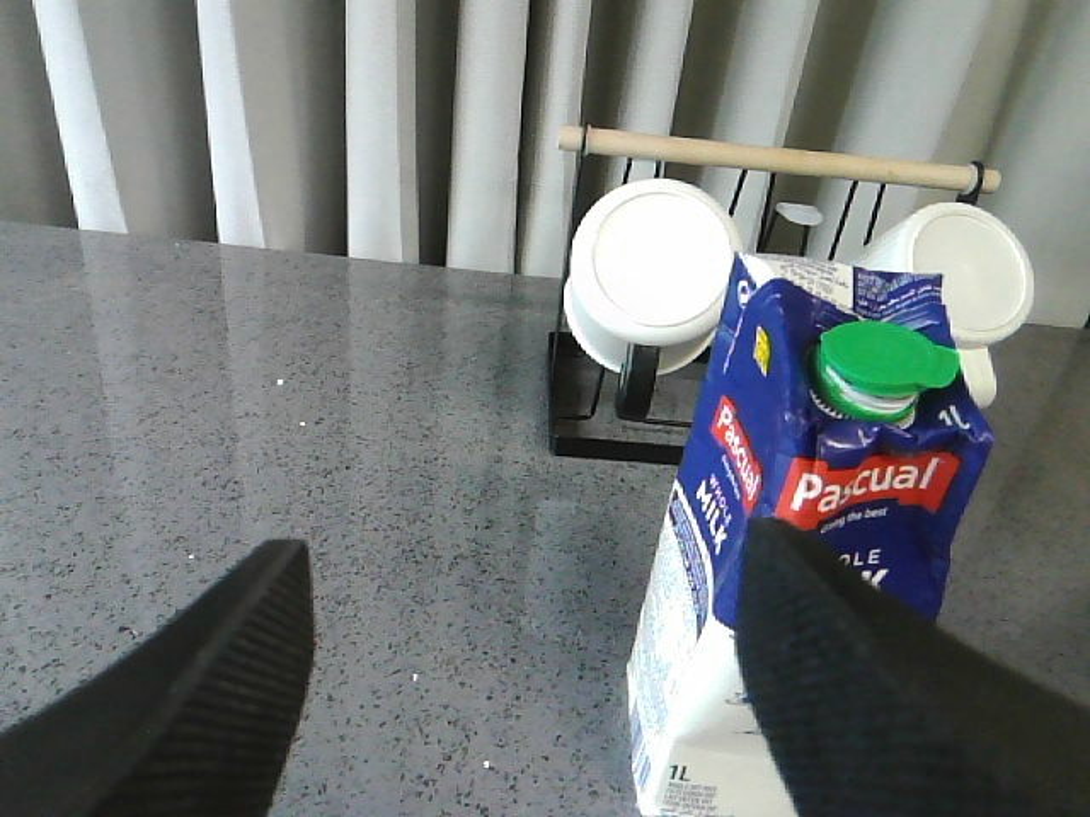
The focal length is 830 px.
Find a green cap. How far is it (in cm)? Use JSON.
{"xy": [872, 365], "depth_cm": 22.3}
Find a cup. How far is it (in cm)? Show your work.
Pixel: (656, 242)
Opposite edges: (618, 370), (675, 181)
Apparent size = sqrt((675 - 618)**2 + (370 - 181)**2) = 197 px
Actual size ~ 10.5 cm
Distance from the camera = focal length * actual size / apparent size = 830 * 10.5 / 197 = 44.2 cm
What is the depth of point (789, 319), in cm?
23.8
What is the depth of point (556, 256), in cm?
70.1
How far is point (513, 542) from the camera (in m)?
0.430
